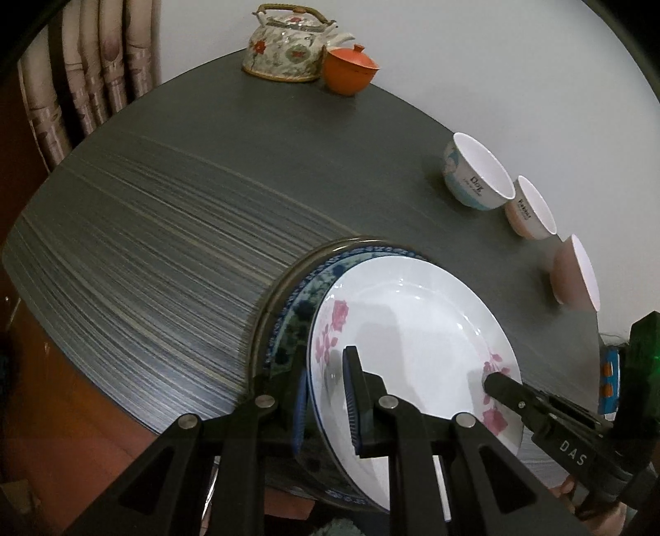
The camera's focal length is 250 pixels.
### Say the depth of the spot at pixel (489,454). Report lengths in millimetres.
Roughly 48 millimetres from the viewpoint.

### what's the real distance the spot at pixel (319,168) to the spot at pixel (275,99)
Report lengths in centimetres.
Roughly 14.3 centimetres.

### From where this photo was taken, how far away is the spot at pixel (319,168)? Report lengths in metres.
The depth is 0.234 metres.

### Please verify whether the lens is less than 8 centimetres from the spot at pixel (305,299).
No

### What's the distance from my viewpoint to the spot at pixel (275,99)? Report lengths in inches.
About 10.4 inches from the camera.

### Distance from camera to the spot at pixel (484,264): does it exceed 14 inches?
No

